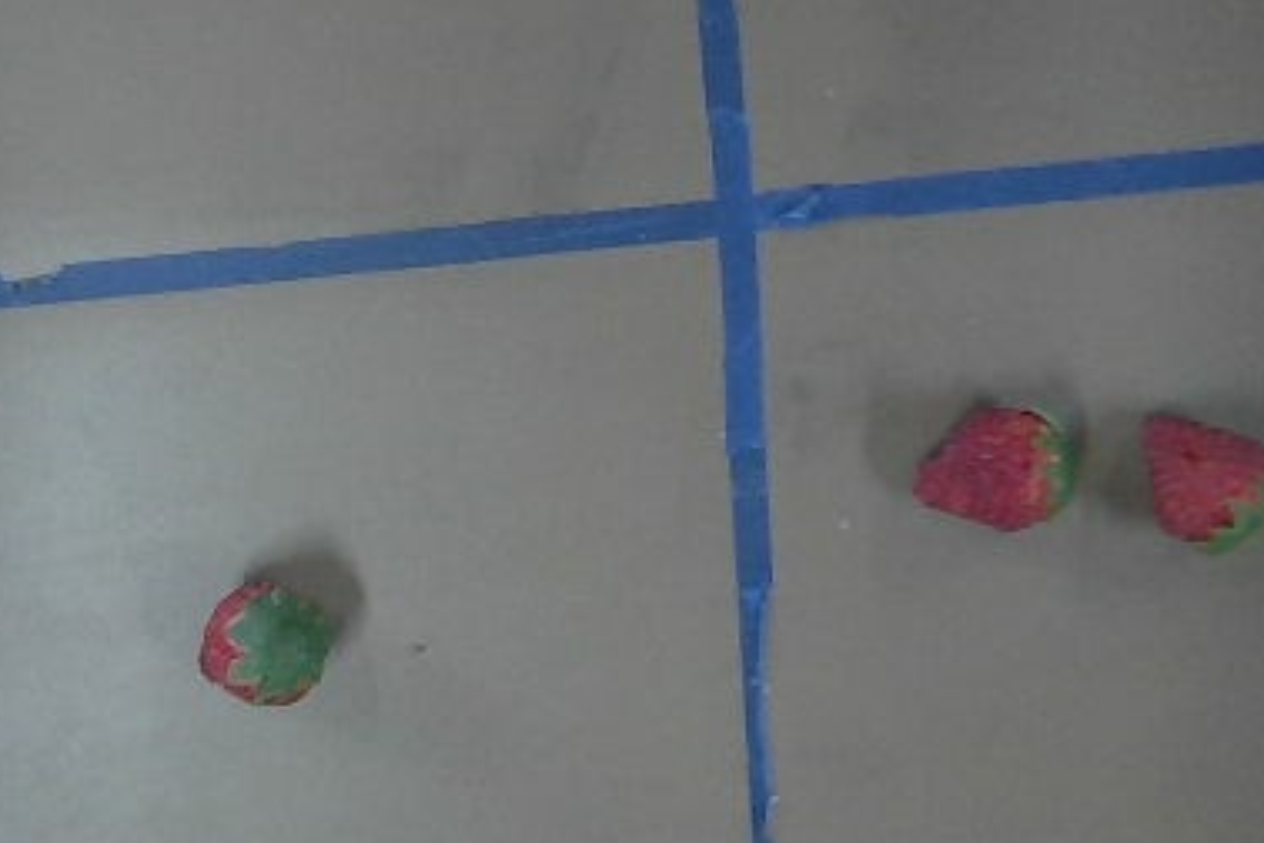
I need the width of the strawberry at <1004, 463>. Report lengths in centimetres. Close to 3.3 cm.
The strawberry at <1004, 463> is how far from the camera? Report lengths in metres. Depth: 0.387 m.
